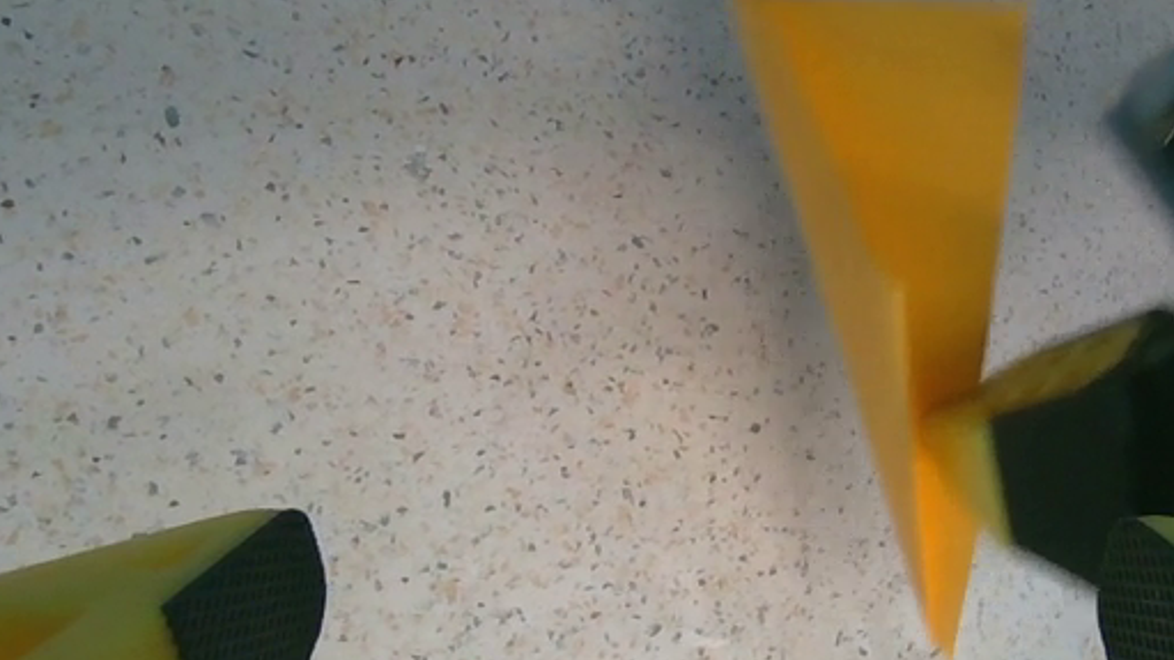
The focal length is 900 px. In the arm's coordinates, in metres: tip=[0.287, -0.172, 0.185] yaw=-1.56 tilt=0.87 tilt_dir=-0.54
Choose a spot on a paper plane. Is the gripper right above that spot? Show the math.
Paper plane: at (904, 258)
Going straight down, the gripper lands at: (371, 489)
Gap right in the picture ≈ 0.121 m
Gap up in the picture ≈ 0.062 m
Picture right, in the arm's axes = (cos(yaw), sin(yaw)) = (cos(-1.56), sin(-1.56)) = (0.011, -1.000)
Picture up, in the arm's axes = (-sin(yaw), cos(yaw)) = (1.000, 0.011)
Move = gap right · picture right + gap up · picture up = 0.121 · (0.011, -1.000) + 0.062 · (1.000, 0.011) = (0.063, -0.120) m
New position = tip + move = (0.287, -0.172) + (0.063, -0.120) = (0.350, -0.292) m
Distance to move = √(0.063² + (-0.120)²) = 0.136 m
Lined up (within 0.02 m)? 0.136 ≥ 0.02, so no
